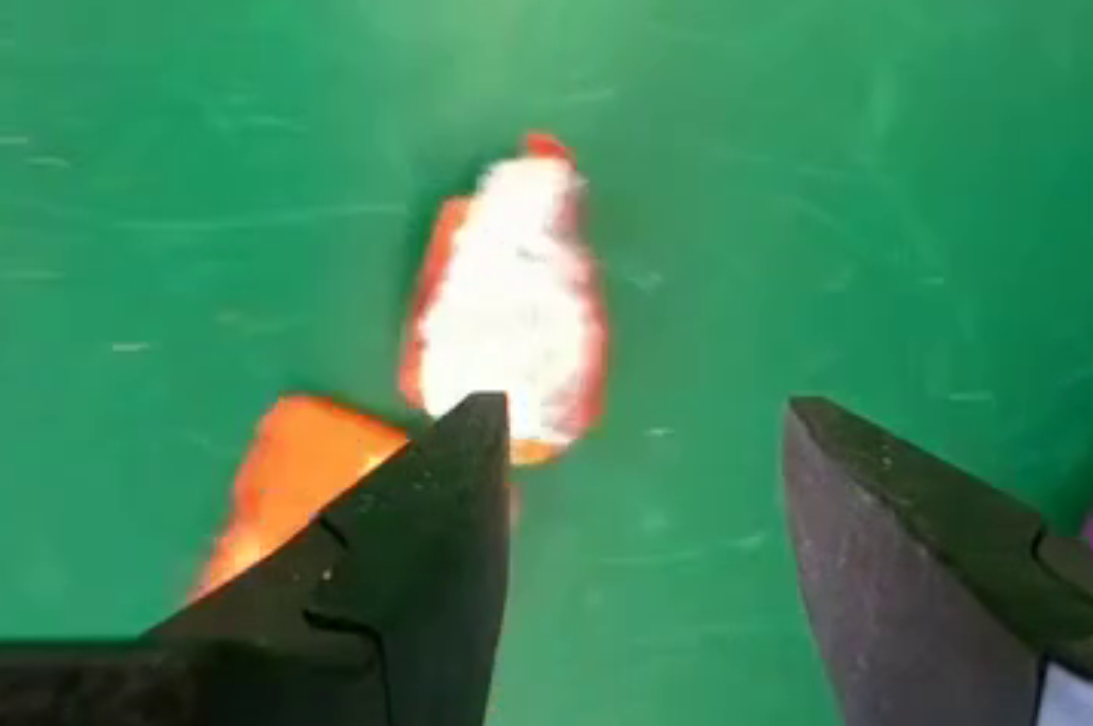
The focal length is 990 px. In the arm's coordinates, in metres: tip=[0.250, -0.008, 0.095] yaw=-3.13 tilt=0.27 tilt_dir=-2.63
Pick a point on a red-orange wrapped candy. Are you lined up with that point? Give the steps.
Red-orange wrapped candy: at (508, 303)
Where the gripper would land: (516, 278)
Error right in the image ≈ -0.001 m
Error up in the image ≈ -0.005 m
Image right, in the arm's axes = (cos(yaw), sin(yaw)) = (cos(-3.13), sin(-3.13)) = (-1.000, -0.012)
Image up, in the arm's axes = (-sin(yaw), cos(yaw)) = (0.012, -1.000)
Move = error right · image right + error up · image up = -0.001 · (-1.000, -0.012) + (-0.005) · (0.012, -1.000) = (0.001, 0.005) m
New position = tip + move = (0.250, -0.008) + (0.001, 0.005) = (0.251, -0.003) m
Length of the move = √(0.001² + 0.005²) = 0.005 m
Lined up (within 0.02 m)? 0.005 < 0.02, so yes
